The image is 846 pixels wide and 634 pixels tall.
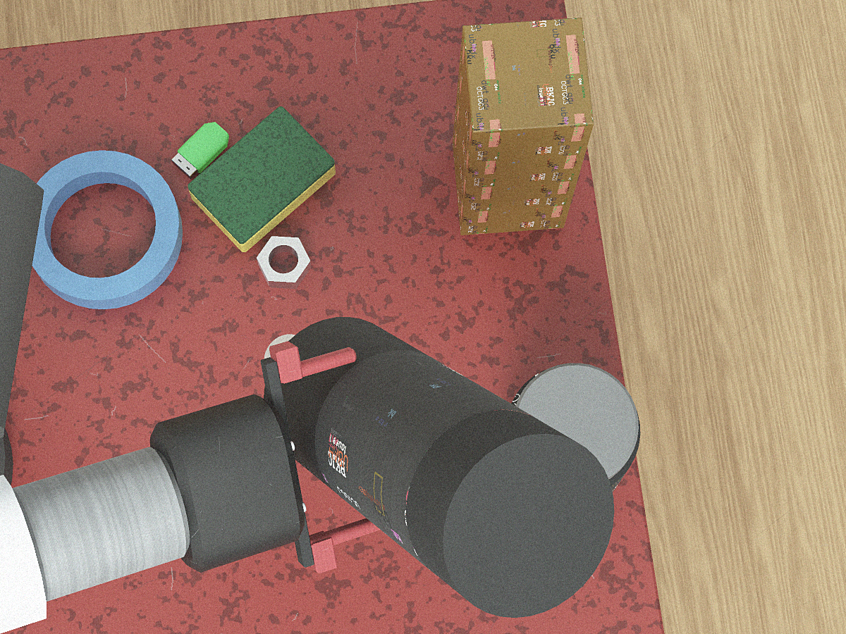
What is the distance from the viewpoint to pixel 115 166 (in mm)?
1304

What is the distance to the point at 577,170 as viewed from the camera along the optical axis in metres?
1.205

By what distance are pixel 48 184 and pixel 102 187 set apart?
4.2cm

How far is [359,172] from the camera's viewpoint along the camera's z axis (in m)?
1.331

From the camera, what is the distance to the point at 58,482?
3.024ft

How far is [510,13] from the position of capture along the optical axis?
4.474 feet

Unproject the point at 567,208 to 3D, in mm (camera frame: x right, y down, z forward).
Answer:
(97, -74, 1279)

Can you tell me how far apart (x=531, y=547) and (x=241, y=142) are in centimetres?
52.8

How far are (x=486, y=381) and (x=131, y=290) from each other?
0.817 feet

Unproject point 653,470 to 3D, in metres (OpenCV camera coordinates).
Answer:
(0.268, 0.178, 2.202)

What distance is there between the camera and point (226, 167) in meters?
1.303

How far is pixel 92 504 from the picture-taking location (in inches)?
35.94

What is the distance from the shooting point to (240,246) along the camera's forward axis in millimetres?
1302

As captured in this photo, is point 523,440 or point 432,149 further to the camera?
point 432,149

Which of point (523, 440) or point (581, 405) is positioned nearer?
point (523, 440)

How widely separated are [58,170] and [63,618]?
1.001ft

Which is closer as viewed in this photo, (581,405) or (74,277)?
(581,405)
